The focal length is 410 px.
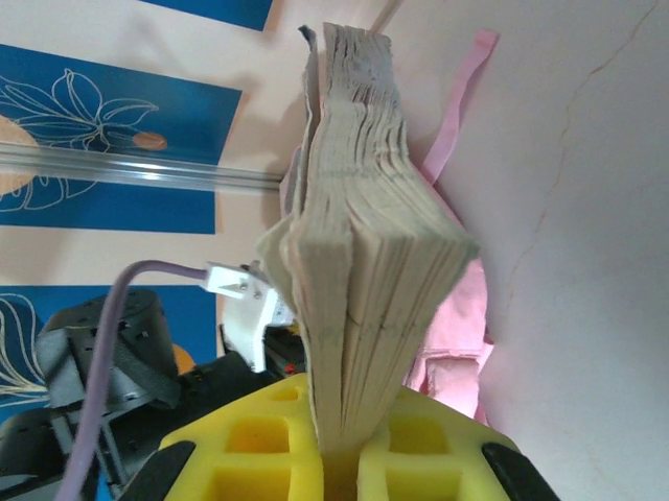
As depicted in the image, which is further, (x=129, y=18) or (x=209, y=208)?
(x=209, y=208)

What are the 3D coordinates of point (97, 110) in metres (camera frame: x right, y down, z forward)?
(-0.381, -0.228, 0.661)

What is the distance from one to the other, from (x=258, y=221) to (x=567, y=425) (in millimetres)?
729

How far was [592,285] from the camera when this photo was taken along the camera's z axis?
25.3 centimetres

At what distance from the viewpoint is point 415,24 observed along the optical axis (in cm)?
44.4

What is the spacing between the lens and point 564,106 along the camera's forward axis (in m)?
0.276

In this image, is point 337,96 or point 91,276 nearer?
point 337,96

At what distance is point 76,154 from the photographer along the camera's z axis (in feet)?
2.499

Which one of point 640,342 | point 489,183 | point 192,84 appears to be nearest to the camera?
point 640,342

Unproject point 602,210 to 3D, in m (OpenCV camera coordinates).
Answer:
(0.166, -0.025, 0.250)

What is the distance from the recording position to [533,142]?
29.8 centimetres

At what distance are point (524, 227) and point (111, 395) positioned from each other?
29.8cm

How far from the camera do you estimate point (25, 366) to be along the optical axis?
0.663m

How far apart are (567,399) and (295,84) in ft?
1.851

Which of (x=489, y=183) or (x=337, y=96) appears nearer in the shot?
(x=337, y=96)

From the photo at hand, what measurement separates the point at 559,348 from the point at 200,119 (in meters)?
0.650

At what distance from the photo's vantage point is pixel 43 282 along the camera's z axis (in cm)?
70.8

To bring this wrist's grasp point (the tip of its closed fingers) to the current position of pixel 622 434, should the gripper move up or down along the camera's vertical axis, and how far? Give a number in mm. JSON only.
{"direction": "down", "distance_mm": 73}

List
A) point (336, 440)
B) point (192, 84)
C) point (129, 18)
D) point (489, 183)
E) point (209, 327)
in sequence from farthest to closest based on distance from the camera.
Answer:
point (209, 327) → point (192, 84) → point (129, 18) → point (489, 183) → point (336, 440)

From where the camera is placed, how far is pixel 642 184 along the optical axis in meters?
0.229

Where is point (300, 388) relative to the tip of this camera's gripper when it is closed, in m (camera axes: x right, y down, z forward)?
(-0.008, -0.006, -0.011)

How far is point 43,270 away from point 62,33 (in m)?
0.402

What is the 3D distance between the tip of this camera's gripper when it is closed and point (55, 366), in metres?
0.215

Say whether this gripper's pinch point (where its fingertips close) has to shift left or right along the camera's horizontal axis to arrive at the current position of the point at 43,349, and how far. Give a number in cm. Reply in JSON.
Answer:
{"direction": "left", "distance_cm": 16.5}

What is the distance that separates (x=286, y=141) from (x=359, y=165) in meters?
0.752

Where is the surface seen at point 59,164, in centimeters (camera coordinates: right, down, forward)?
(-50.9, -16.0, 75.7)

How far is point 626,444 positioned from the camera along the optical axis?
23.1 centimetres
